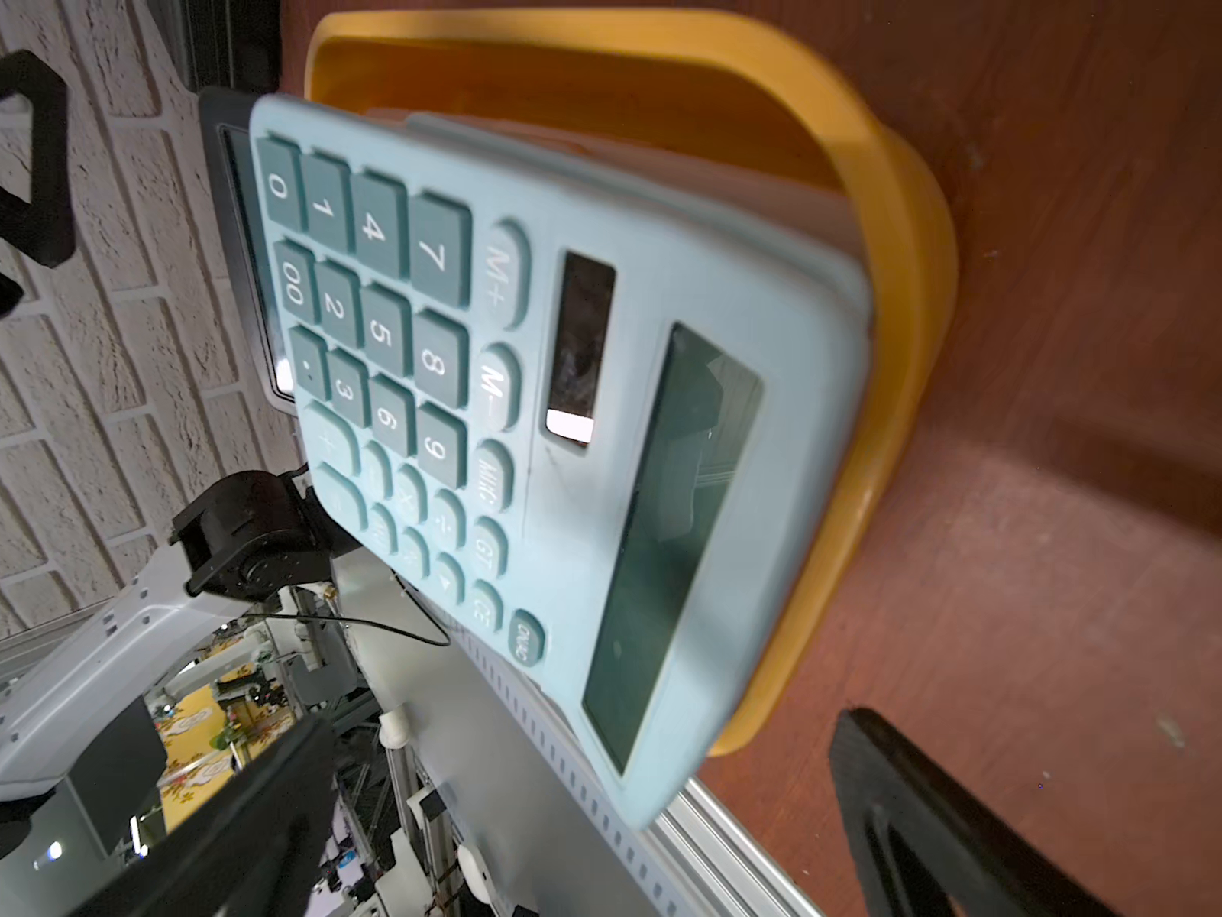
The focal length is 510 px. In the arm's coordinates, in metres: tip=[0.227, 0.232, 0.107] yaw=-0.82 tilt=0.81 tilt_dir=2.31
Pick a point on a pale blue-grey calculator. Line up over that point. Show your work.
Pale blue-grey calculator: at (581, 354)
Going straight down, the gripper lands at: (647, 692)
Gap right in the image ≈ -0.019 m
Gap up in the image ≈ 0.062 m
Image right, in the arm's axes = (cos(yaw), sin(yaw)) = (cos(-0.82), sin(-0.82)) = (0.682, -0.731)
Image up, in the arm's axes = (-sin(yaw), cos(yaw)) = (0.731, 0.682)
Move = gap right * image right + gap up * image up = -0.019 * (0.682, -0.731) + 0.062 * (0.731, 0.682) = (0.032, 0.056) m
New position = tip + move = (0.227, 0.232) + (0.032, 0.056) = (0.259, 0.288) m
Distance to move = sqrt(0.032^2 + 0.056^2) = 0.064 m
Lined up before moving (within 0.02 m)? 0.064 >= 0.02, so no
